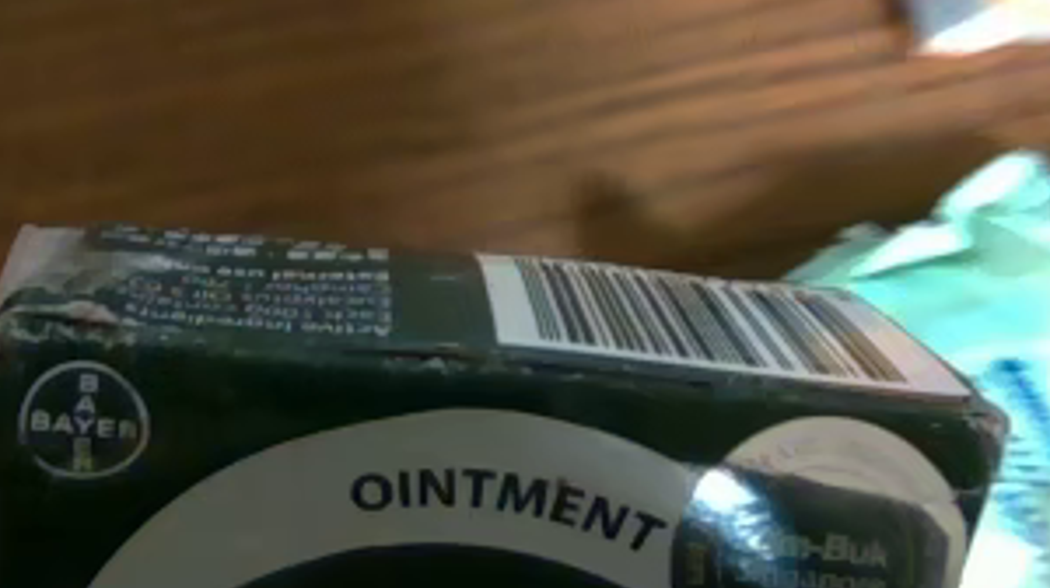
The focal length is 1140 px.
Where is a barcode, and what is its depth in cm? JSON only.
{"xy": [579, 306], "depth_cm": 7.8}
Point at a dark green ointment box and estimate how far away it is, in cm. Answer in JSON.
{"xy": [477, 533], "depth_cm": 6.8}
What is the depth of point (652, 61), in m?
0.180
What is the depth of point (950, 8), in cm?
17.2
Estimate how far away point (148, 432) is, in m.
0.066
